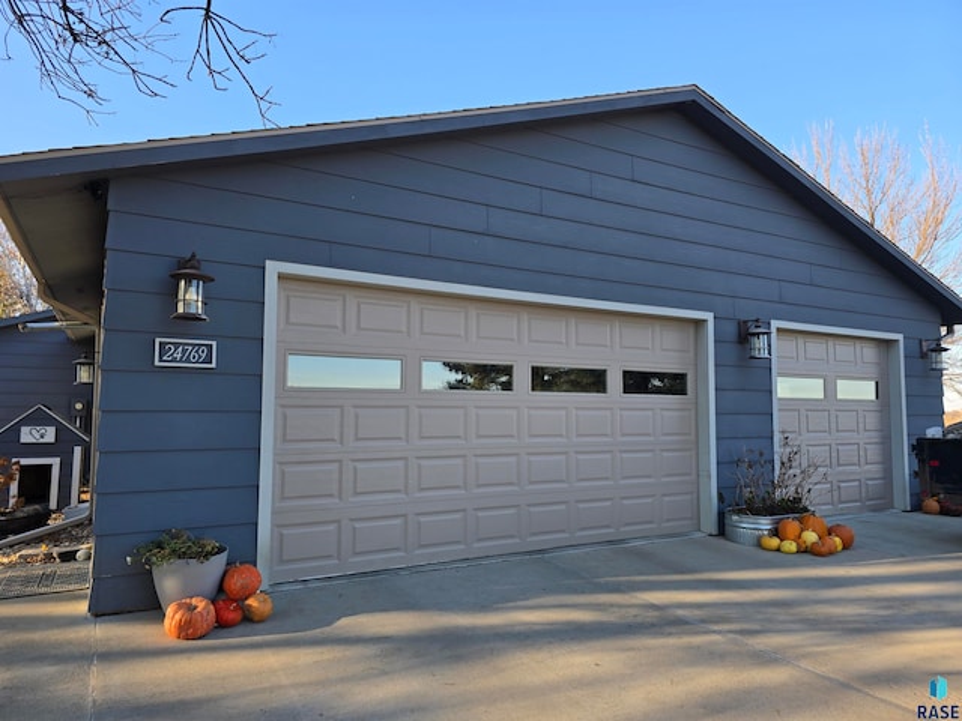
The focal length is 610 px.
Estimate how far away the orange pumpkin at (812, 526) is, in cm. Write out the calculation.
Opposite edges: (798, 519), (828, 533)
Actual size ≈ 30.3 cm
Apparent size = √((828 − 798)² + (533 − 519)²) = 33 px
Distance from the camera = focal length × actual size ÷ apparent size = 610 × 30.3 ÷ 33 = 560.1 cm
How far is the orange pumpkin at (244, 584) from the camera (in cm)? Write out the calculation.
Opposite edges: (222, 581), (262, 581)
Actual size ≈ 24.7 cm
Apparent size = 262 − 222 = 40 px
Distance from the camera = focal length × actual size ÷ apparent size = 610 × 24.7 ÷ 40 = 376.7 cm
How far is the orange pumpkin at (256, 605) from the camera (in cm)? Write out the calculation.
Opposite edges: (258, 592), (258, 623)
Actual size ≈ 18.4 cm
Apparent size = 623 − 592 = 31 px
Distance from the camera = focal length × actual size ÷ apparent size = 610 × 18.4 ÷ 31 = 362.1 cm
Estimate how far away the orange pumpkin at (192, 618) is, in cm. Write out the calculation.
Opposite edges: (163, 619), (215, 619)
Actual size ≈ 28.8 cm
Apparent size = 215 − 163 = 52 px
Distance from the camera = focal length × actual size ÷ apparent size = 610 × 28.8 ÷ 52 = 337.8 cm
